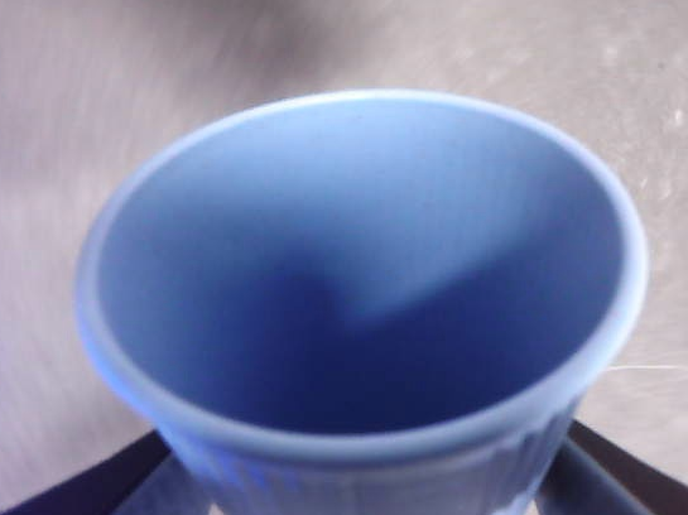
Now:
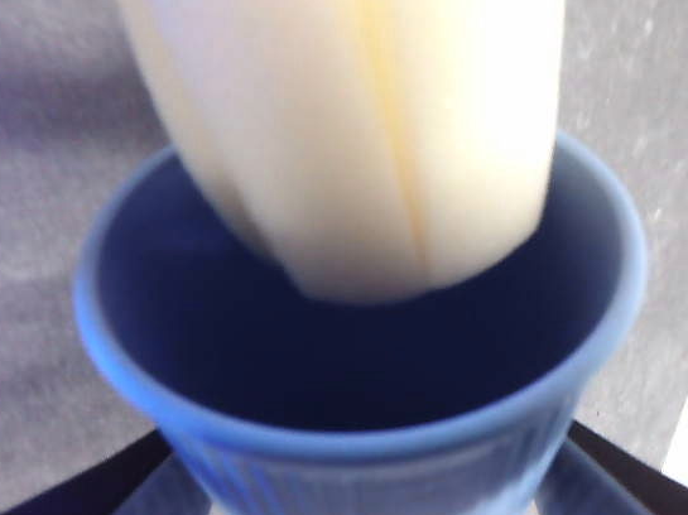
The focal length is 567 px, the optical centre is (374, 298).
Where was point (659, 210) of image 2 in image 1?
[675, 111]
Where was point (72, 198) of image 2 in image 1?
out of view
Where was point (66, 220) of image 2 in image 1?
out of view
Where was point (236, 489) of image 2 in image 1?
on the gripper
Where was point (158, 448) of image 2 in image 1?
on the gripper
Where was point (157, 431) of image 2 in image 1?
on the gripper
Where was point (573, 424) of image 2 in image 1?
on the gripper
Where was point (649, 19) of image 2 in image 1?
out of view
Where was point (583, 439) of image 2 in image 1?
on the gripper
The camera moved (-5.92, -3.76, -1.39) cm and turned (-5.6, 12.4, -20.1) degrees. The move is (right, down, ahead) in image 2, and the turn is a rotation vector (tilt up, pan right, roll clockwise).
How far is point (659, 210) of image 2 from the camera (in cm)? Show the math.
Same point in image 1: (675, 111)
Lens distortion: small
Without the rotation = (675, 111) rotated by (5.6, -12.4, 20.1) degrees = (590, 158)
Parallax in x = 590 - 659 = -69 px
Pixels from centre = 590 - 374 = 216 px
Depth = (focal length × move right - pixels from centre × move ahead) / parallax = (567 × (-5.92) - 216 × (-1.39)) / (-69) = (-3356.64 - (-300.24)) / (-69) = -3056.4 / (-69) = 44.3 cm
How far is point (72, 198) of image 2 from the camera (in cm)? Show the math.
Same point in image 1: out of view, so can't triangulate
Estimated depth ≈ 14.6 cm
